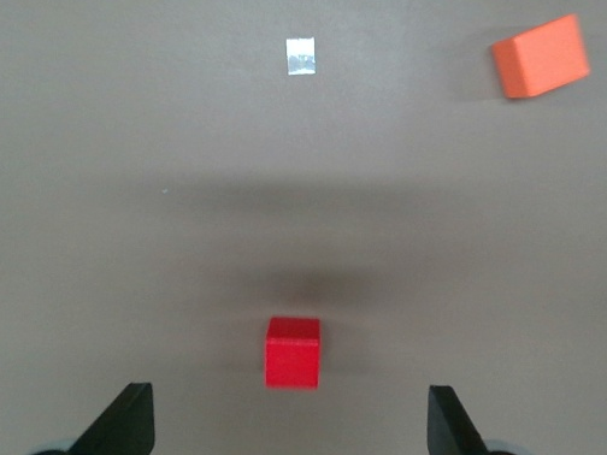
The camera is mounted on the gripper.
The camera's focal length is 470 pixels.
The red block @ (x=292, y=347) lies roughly 25.7 centimetres from the fingertips.
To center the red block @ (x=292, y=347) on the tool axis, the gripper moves 1.7 centimetres left and 7.3 centimetres down.
